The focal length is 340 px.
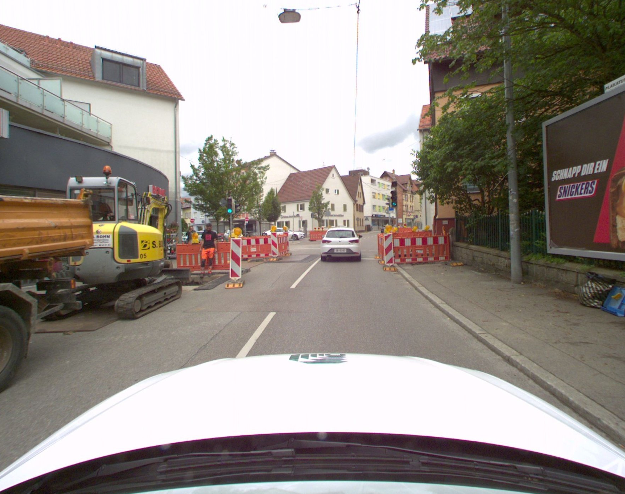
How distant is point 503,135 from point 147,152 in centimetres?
2068

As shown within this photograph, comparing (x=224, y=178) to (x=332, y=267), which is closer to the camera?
(x=332, y=267)

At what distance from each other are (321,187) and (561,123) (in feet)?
138

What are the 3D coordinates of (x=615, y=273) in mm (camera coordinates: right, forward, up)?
(5007, 5740, -422)

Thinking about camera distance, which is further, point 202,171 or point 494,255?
point 202,171

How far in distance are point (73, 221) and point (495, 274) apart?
32.1ft

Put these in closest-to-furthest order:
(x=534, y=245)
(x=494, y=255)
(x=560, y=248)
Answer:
(x=560, y=248) → (x=534, y=245) → (x=494, y=255)

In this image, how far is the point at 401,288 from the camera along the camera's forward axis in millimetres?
8429

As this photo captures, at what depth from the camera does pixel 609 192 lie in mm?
5692

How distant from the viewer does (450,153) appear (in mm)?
8495

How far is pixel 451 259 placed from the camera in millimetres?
12939

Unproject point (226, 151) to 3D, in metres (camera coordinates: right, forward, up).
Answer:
(-6.27, 24.58, 6.84)

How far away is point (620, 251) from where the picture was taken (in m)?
5.58

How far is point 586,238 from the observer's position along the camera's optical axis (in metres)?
6.28

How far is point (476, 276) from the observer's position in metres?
9.58

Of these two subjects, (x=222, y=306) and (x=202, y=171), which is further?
(x=202, y=171)

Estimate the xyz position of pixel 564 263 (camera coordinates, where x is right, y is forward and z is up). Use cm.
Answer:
(503, 693, -31)

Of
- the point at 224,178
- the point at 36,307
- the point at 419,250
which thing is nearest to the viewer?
the point at 36,307

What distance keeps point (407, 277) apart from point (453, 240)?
3976mm

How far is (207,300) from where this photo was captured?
752 cm

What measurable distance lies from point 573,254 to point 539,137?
2.72 metres

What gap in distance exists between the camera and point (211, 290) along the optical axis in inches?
342

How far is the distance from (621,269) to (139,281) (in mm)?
9265
